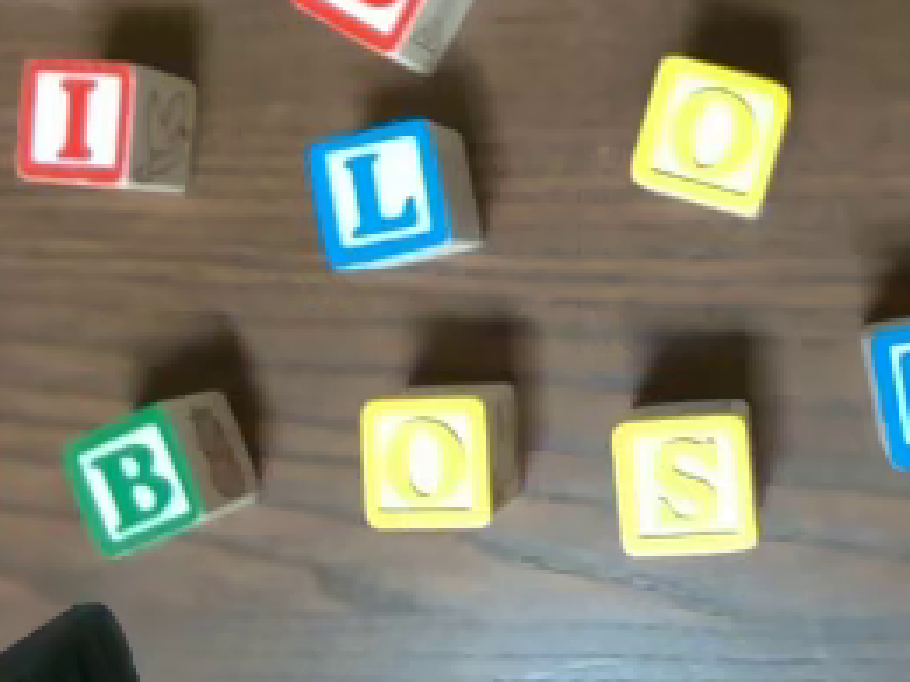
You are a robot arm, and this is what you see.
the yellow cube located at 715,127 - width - 0.030 metres
